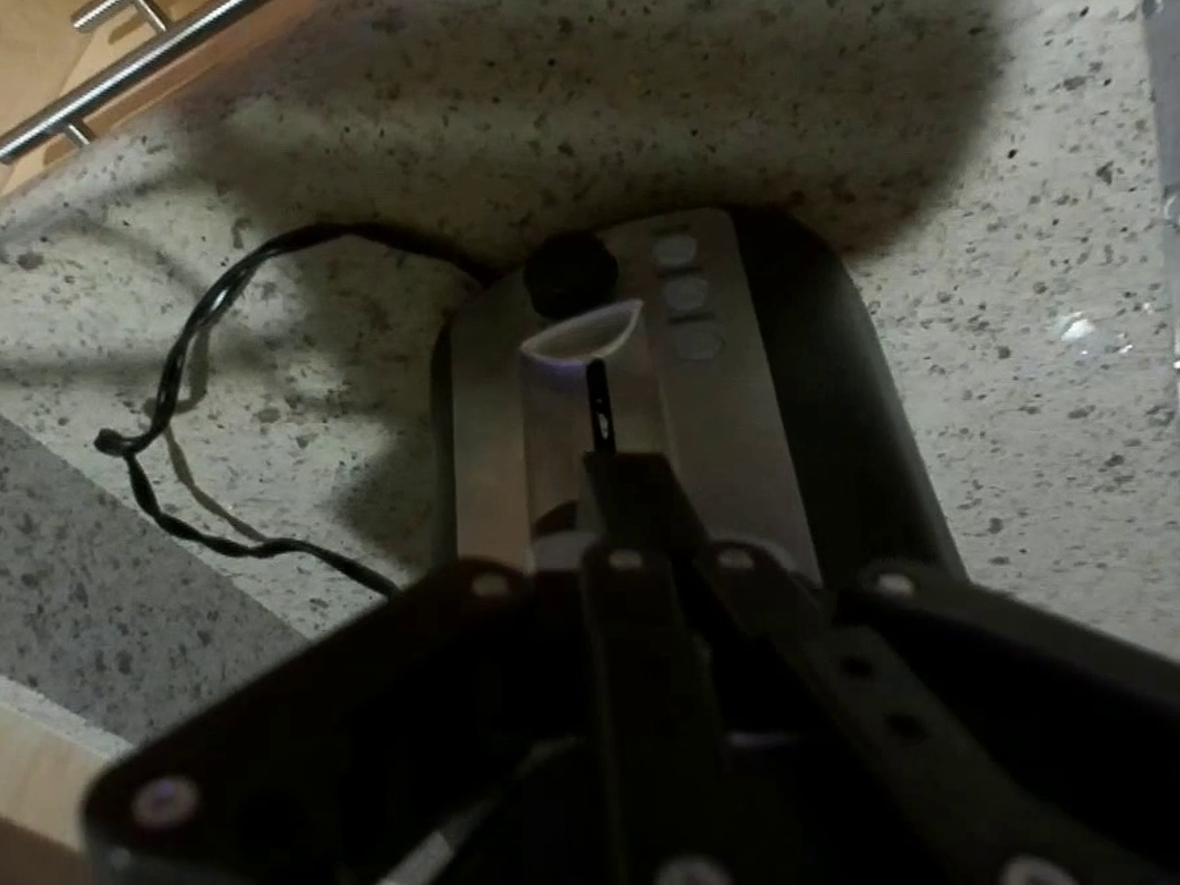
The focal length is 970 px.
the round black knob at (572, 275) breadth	29 mm
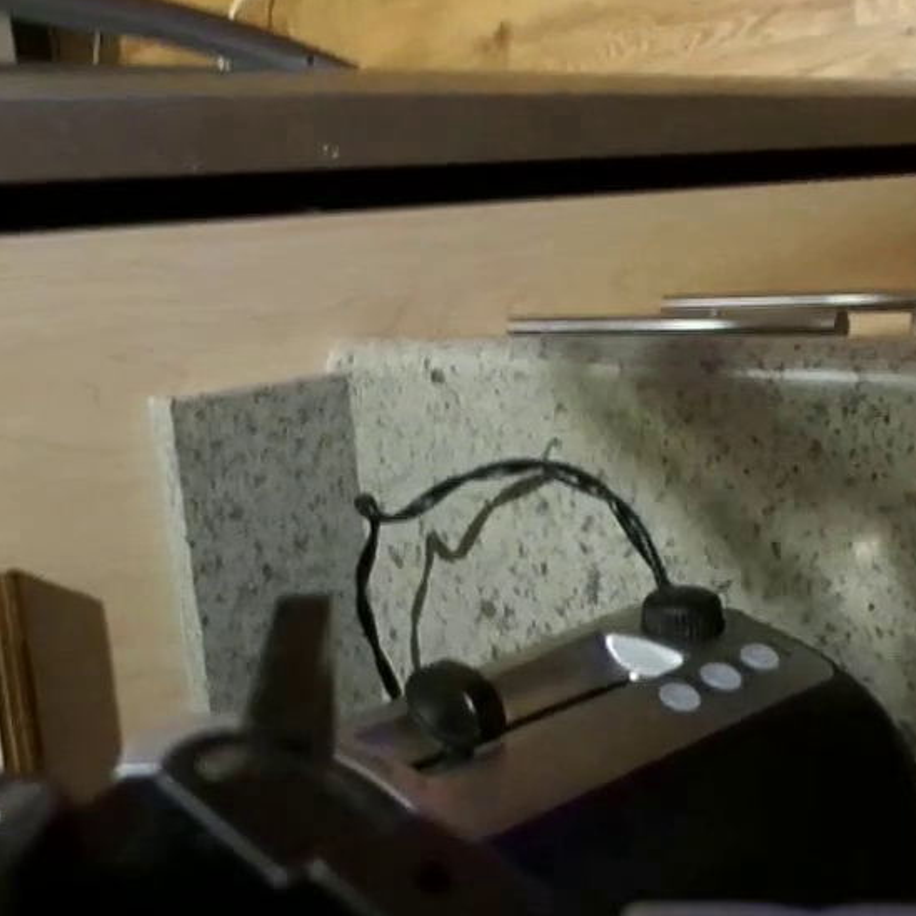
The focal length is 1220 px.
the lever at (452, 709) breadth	29 mm
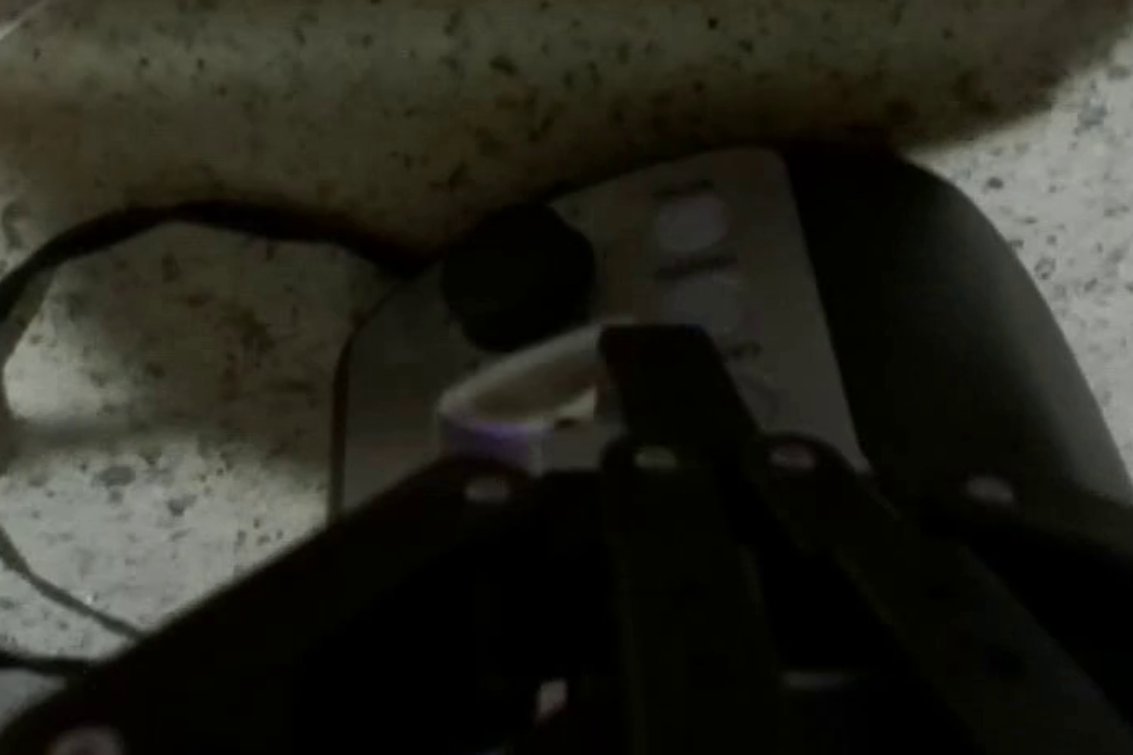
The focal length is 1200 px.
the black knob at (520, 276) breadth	29 mm
